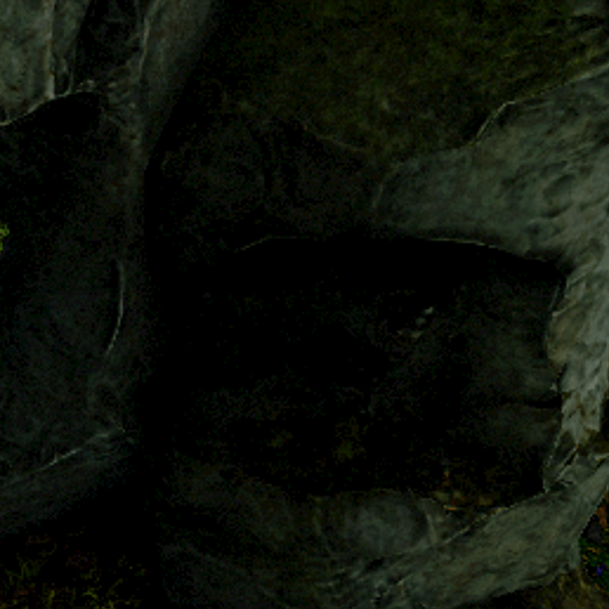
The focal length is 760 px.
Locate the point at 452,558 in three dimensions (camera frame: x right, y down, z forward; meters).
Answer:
(0.76, 1.38, 4.18)

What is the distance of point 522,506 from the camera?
13.5 feet

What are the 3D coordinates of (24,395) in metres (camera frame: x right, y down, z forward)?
(-1.43, 0.47, 3.65)

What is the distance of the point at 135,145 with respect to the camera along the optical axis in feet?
10.1

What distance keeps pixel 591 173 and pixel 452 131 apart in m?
0.78

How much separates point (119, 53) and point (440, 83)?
3.97 feet

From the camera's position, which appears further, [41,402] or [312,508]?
[312,508]

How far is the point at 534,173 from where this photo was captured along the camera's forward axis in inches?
128

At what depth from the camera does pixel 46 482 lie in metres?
3.93

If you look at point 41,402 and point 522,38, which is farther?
point 41,402

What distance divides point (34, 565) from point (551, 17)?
4.13 meters

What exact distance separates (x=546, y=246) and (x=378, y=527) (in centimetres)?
168

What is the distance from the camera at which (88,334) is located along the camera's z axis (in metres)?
3.55

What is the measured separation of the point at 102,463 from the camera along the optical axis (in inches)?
157

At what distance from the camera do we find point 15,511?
4139 millimetres

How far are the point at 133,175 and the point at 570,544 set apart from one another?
3.23 m

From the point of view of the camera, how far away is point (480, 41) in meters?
3.00

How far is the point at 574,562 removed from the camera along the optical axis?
533 cm

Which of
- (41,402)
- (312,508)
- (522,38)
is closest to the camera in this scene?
(522,38)

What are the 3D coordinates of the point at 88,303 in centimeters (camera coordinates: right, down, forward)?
(-104, 0, 348)

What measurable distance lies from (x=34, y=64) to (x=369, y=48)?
1.30 metres

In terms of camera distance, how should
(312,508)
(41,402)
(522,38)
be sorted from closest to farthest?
1. (522,38)
2. (41,402)
3. (312,508)
